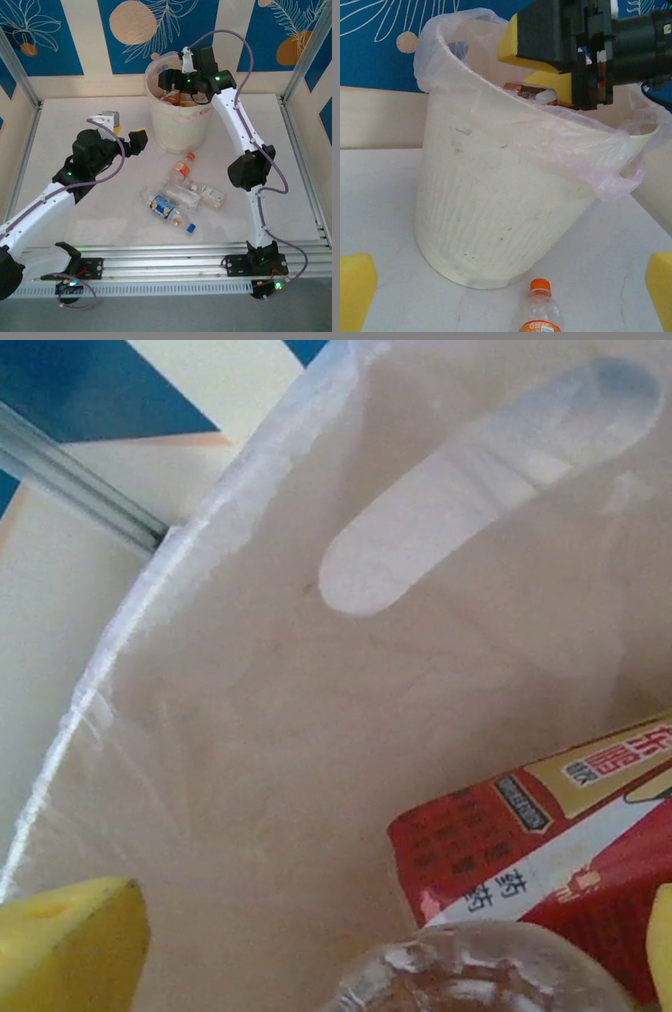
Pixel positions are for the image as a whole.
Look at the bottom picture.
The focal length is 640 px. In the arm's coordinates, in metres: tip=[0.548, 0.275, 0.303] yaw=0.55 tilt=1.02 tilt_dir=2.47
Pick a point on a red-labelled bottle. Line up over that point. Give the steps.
Red-labelled bottle: pixel (636, 812)
Where the gripper would land: (540, 942)
Offset right in the picture: about 0.024 m
Offset up in the picture: about 0.030 m
Picture right, in the arm's axes = (cos(yaw), sin(yaw)) = (cos(0.55), sin(0.55)) = (0.853, 0.523)
Picture up, in the arm's axes = (-sin(yaw), cos(yaw)) = (-0.523, 0.853)
Move = offset right * picture right + offset up * picture up = 0.024 * (0.853, 0.523) + 0.030 * (-0.523, 0.853) = (0.005, 0.038) m
Target = tip + move = (0.548, 0.275) + (0.005, 0.038) = (0.553, 0.313) m
Length of the move = sqrt(0.005^2 + 0.038^2) = 0.038 m
Lined up before the move (within 0.02 m)? 0.038 >= 0.02, so no
